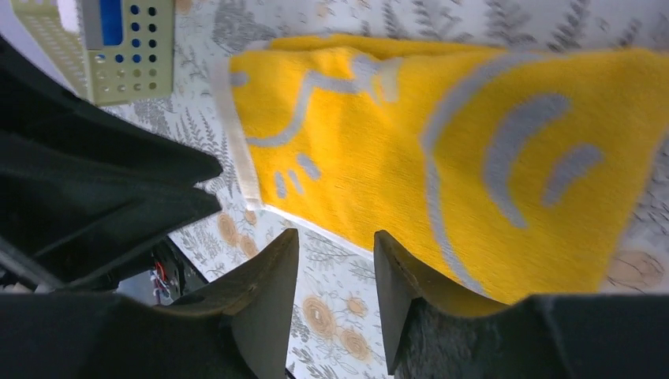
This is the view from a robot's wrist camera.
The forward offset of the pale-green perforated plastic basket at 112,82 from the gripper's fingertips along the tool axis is 8.2 in.
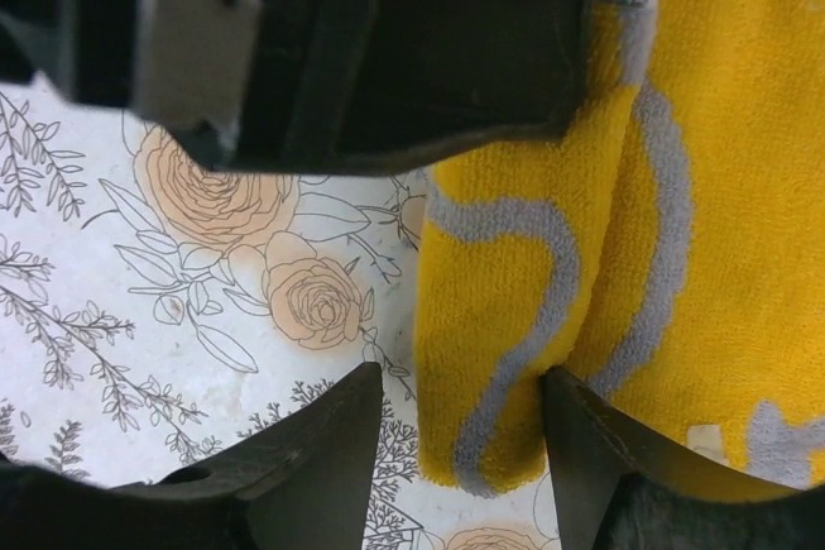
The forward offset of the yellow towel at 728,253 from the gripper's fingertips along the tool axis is 0.4 in.
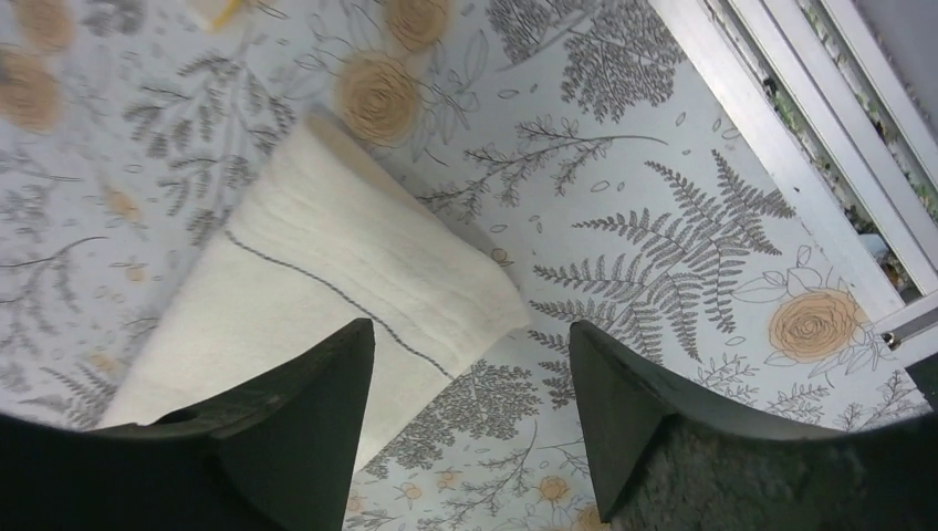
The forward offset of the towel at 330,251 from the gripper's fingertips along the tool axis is 3.1 in.
